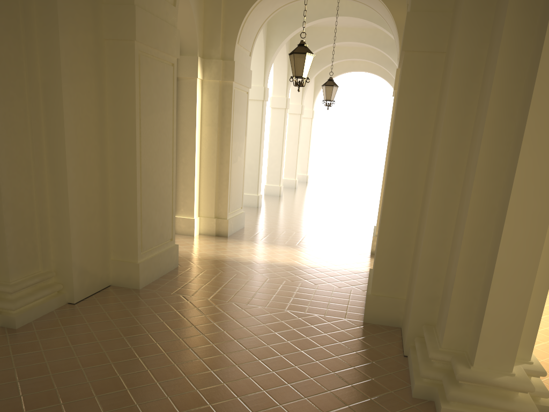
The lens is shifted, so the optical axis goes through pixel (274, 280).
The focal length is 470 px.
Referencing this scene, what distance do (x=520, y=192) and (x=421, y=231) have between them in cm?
172

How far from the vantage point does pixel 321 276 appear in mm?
8868

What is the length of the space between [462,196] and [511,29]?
153 cm

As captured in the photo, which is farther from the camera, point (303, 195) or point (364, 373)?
point (303, 195)

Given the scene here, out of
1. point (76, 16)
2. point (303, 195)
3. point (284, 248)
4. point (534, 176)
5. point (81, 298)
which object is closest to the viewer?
point (534, 176)

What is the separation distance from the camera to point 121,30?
6390mm

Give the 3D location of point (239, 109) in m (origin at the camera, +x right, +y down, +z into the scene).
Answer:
(-0.85, -4.14, 11.36)

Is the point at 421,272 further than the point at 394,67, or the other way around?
the point at 394,67

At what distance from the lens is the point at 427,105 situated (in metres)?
5.86

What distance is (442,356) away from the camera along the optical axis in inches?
187

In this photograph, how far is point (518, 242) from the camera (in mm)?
4101

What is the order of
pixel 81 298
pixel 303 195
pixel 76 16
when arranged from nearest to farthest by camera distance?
pixel 76 16 < pixel 81 298 < pixel 303 195

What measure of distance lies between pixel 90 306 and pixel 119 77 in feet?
10.6

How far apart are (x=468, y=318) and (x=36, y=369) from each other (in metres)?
4.43

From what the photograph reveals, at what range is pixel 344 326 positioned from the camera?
6.54m

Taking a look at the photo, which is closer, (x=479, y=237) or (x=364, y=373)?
(x=479, y=237)

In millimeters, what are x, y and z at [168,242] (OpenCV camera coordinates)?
(-1902, -692, 8392)

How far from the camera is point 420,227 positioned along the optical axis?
5927 mm

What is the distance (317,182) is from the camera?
2828 cm

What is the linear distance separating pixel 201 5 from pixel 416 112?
259 inches

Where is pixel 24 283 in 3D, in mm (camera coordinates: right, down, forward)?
(-3149, 32, 5912)

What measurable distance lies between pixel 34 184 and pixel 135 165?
145 centimetres

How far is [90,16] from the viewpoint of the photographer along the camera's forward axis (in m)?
6.14
